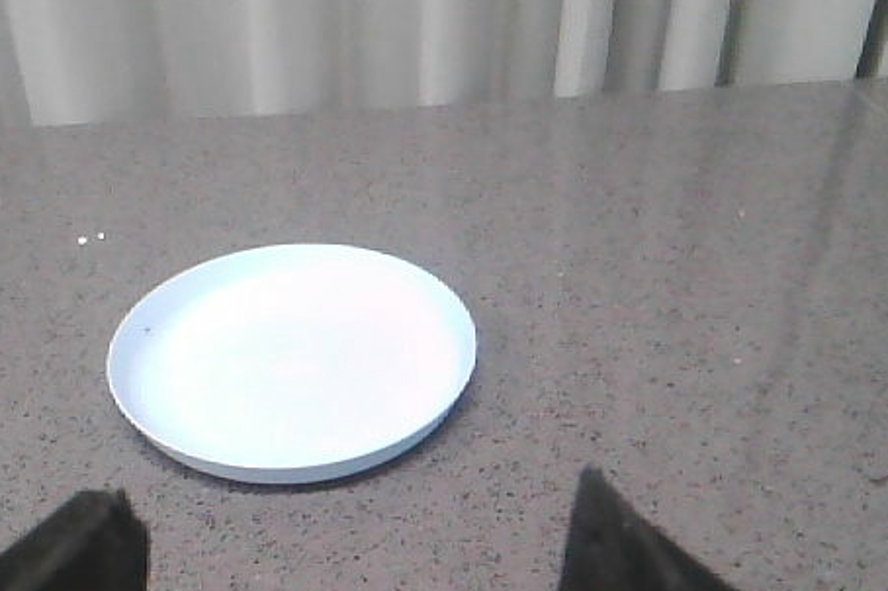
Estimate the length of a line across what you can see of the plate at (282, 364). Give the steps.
Physical size ≈ 18.1 cm
Opposite edges: (108, 363), (474, 363)
Size in pixels = 474 - 108 = 366 px
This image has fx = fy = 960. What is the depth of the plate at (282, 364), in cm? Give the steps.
Depth = focal length × physical size / size in pixels = 960 × 18.1 / 366 = 47.5 cm
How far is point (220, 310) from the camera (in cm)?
53.3
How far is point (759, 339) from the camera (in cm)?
49.9
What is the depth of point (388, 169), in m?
0.67
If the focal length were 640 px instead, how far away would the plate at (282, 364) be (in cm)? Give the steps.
Depth = focal length × physical size / size in pixels = 640 × 18.1 / 366 = 31.7 cm
